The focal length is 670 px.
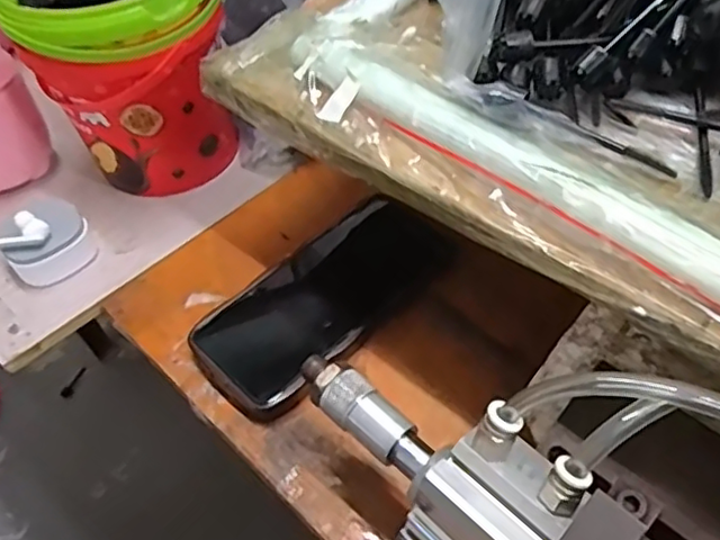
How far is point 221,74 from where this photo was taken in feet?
1.198

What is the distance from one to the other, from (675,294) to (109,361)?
3.972 feet

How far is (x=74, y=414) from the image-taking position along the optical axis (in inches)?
48.66

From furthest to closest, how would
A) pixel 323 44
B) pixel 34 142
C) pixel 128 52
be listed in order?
1. pixel 34 142
2. pixel 128 52
3. pixel 323 44

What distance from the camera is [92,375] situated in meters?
1.275

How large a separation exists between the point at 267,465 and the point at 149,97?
0.240m

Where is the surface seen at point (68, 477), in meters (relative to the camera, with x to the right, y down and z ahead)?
(-0.481, 0.343, 1.160)

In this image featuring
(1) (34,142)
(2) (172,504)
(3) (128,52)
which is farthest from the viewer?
(2) (172,504)

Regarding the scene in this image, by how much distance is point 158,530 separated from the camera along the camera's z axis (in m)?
1.099

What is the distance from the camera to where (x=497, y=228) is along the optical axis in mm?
275

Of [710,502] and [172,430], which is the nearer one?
[710,502]

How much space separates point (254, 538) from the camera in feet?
3.571

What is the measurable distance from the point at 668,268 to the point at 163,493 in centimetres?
105.1

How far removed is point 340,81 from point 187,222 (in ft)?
0.664

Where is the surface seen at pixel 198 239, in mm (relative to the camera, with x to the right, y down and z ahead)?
(-112, -22, 477)

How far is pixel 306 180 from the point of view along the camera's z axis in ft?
1.626

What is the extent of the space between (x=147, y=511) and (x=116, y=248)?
0.772m

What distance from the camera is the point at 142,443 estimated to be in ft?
3.820

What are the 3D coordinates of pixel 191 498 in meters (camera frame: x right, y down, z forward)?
(-0.269, 0.368, 1.115)

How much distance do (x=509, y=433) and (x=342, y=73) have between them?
0.190m

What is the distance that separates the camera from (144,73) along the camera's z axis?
417 millimetres

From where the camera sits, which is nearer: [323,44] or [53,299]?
[323,44]
